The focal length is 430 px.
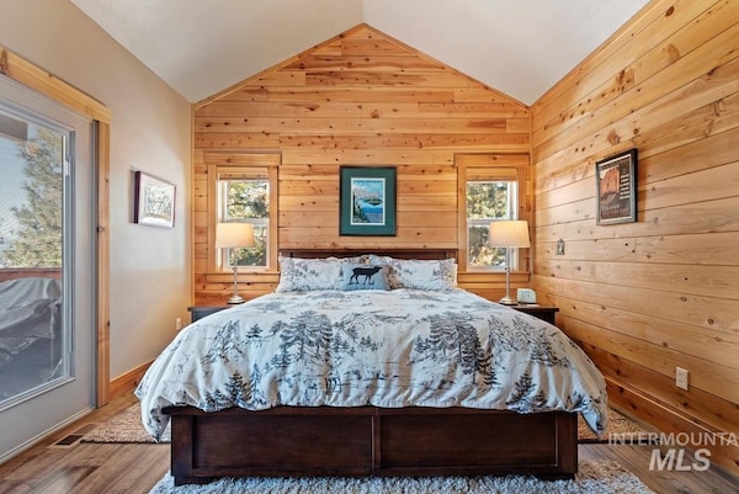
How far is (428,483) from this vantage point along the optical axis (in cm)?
195

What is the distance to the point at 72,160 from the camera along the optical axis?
8.67 ft

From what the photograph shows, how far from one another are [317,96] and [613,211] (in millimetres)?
2915

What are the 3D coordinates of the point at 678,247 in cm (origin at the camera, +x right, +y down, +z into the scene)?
(171, 0, 238)

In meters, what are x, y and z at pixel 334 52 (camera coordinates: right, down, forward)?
(-0.36, -1.99, 4.35)

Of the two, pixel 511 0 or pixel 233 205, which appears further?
pixel 233 205

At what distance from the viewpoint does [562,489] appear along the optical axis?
1920 millimetres

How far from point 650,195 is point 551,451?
1.66m

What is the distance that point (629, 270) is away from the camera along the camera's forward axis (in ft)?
9.20

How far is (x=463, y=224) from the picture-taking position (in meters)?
4.34

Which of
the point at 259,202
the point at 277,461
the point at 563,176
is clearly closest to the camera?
the point at 277,461

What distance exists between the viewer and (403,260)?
3.97 m

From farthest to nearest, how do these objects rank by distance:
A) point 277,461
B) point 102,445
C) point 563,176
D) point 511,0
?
point 563,176
point 511,0
point 102,445
point 277,461

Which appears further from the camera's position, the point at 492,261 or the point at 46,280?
the point at 492,261

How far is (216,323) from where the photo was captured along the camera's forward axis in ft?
6.64

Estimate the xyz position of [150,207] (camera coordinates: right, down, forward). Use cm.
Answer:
(-179, -32, 347)

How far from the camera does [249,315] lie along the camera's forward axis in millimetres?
2077

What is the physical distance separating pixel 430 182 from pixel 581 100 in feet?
4.98

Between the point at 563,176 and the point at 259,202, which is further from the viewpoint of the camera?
the point at 259,202

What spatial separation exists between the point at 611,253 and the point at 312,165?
2.78 meters

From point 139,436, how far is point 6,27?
7.51ft

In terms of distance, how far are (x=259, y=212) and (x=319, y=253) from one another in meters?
0.78

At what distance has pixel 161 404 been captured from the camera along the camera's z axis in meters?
1.87
